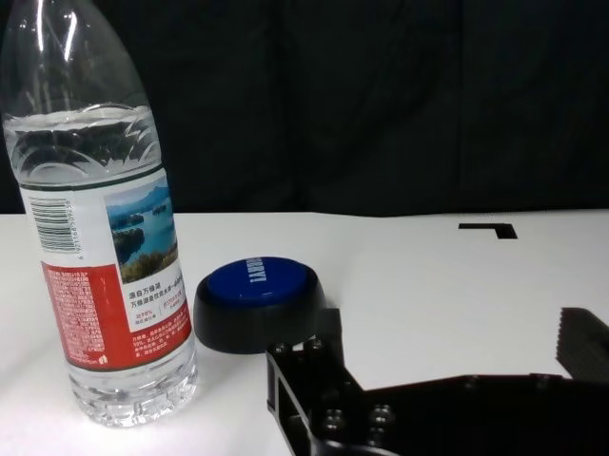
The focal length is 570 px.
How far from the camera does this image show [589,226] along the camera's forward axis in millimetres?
512

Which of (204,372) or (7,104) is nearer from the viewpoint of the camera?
(7,104)

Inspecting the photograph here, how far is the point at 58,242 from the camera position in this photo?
0.820 feet

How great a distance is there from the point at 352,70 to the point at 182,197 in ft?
0.78

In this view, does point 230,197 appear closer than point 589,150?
No

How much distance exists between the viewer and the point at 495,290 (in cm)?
40.4

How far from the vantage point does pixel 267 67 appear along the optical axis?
22.37 inches

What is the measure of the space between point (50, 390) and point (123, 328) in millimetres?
93

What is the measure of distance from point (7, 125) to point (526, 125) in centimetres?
42.5

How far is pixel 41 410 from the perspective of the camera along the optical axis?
0.30 meters

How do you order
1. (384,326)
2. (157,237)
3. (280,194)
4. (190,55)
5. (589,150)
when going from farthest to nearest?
(280,194) > (190,55) > (589,150) > (384,326) > (157,237)

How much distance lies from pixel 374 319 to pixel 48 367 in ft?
0.66

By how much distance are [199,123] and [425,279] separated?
0.987 ft

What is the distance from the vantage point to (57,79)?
0.766ft

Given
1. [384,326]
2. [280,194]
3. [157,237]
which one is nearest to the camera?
[157,237]

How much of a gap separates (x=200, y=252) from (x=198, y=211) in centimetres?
12.8

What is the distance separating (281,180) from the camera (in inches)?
24.54

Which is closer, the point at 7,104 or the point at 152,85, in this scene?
the point at 7,104

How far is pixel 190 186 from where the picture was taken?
2.069 ft

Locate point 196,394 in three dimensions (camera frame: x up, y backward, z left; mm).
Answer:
(-85, -307, 62)

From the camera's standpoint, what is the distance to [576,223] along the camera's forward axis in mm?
520

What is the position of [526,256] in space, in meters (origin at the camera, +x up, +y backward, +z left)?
(-0.016, -0.458, -0.169)

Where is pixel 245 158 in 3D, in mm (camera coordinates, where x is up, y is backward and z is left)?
(83, -612, 73)
